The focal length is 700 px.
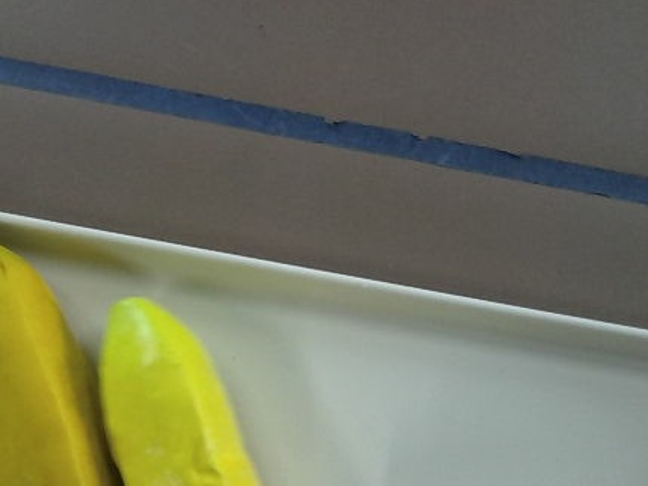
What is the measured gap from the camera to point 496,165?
24.4 centimetres

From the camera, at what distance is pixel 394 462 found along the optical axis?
0.723ft

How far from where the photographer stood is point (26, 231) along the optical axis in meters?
0.223

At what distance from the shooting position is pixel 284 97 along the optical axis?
0.245 m

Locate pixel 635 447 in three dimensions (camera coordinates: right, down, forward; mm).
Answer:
(98, 65, 226)

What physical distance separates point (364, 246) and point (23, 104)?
127 millimetres

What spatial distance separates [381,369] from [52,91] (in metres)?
0.147

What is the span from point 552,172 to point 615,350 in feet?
0.205

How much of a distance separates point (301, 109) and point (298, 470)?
0.394ft

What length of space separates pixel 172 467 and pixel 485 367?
10.4 centimetres

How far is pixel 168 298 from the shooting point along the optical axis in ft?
0.743

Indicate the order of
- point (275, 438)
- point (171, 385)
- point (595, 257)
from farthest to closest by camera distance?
point (595, 257) > point (275, 438) > point (171, 385)

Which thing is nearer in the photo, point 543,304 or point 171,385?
point 171,385

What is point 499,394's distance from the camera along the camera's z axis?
0.744 feet

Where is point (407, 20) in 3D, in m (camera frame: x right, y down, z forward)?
(0.030, -0.080, 0.253)

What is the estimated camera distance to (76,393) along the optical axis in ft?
0.624

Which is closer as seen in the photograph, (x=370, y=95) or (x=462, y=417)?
(x=462, y=417)

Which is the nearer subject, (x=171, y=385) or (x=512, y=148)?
(x=171, y=385)

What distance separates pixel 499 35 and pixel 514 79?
0.057ft

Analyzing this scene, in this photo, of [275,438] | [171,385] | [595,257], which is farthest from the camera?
[595,257]

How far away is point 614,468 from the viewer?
0.224 metres

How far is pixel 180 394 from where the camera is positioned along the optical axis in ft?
0.622

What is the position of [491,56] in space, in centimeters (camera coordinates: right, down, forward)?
(5.9, -6.6, 25.2)
